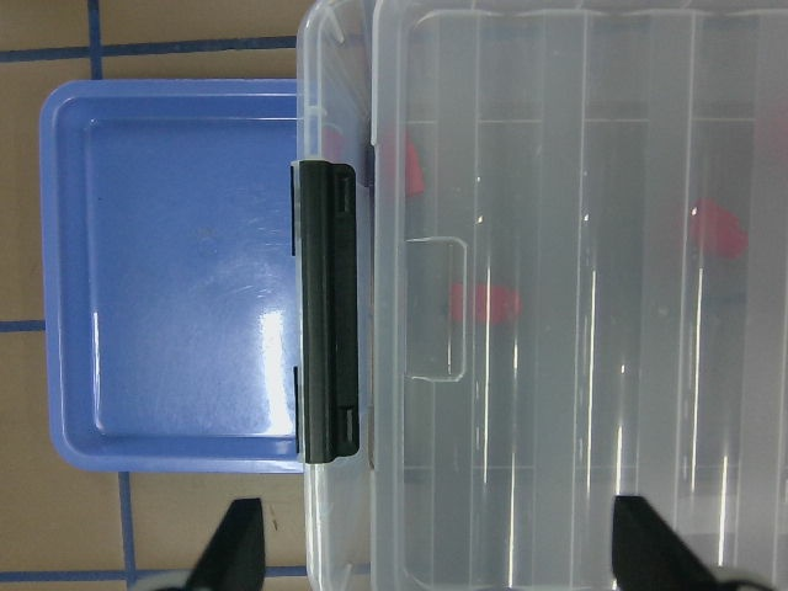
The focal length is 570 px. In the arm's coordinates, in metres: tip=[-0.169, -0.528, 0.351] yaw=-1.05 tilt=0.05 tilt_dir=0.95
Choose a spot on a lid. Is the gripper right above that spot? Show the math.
Lid: pixel (170, 265)
Where the gripper would land: (419, 337)
Gap right in the picture: about -0.222 m
Gap up in the picture: about 0.066 m
Picture right, in the arm's axes = (cos(yaw), sin(yaw)) = (cos(-1.05), sin(-1.05)) = (0.498, -0.867)
Picture up, in the arm's axes = (-sin(yaw), cos(yaw)) = (0.867, 0.498)
Move = gap right * picture right + gap up * picture up = -0.222 * (0.498, -0.867) + 0.066 * (0.867, 0.498) = (-0.053, 0.225) m
New position = tip + move = (-0.169, -0.528) + (-0.053, 0.225) = (-0.222, -0.303) m
Length of the move = sqrt((-0.053)^2 + 0.225^2) = 0.231 m
Lined up (within 0.02 m)? 0.231 >= 0.02, so no
